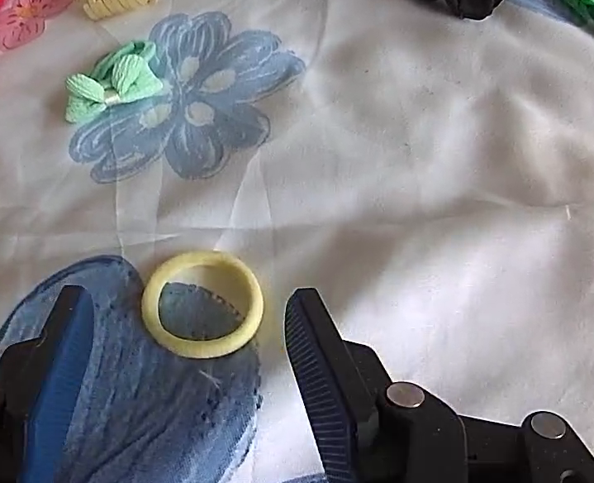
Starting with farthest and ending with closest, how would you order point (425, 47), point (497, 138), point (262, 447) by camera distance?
point (425, 47) → point (497, 138) → point (262, 447)

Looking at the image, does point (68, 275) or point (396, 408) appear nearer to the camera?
point (396, 408)

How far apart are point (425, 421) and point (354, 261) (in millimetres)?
86

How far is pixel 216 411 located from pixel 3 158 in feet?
0.541

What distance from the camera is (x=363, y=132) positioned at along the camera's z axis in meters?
0.194

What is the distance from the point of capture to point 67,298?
10.6cm

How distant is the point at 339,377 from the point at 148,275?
3.79 inches

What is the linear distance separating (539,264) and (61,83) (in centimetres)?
23.6

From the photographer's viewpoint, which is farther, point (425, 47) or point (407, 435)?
point (425, 47)

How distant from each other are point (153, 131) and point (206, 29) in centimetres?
6.9

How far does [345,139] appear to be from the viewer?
0.193 metres

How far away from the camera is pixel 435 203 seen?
0.174 metres

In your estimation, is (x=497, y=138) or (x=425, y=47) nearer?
(x=497, y=138)

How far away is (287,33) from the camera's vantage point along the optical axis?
0.750 ft

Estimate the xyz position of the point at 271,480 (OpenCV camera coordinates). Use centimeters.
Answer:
(-0.4, 6.2, 12.3)

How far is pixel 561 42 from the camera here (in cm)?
20.0

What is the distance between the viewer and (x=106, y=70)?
8.70 inches

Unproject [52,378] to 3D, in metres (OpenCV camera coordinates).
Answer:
(-0.042, 0.026, 0.082)

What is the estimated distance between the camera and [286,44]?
0.226 m

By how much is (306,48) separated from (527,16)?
0.360ft

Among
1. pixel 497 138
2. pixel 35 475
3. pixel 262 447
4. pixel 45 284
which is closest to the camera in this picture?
pixel 35 475

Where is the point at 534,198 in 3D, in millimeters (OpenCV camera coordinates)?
(86, -12, 167)

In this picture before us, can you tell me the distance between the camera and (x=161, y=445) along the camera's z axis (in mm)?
132
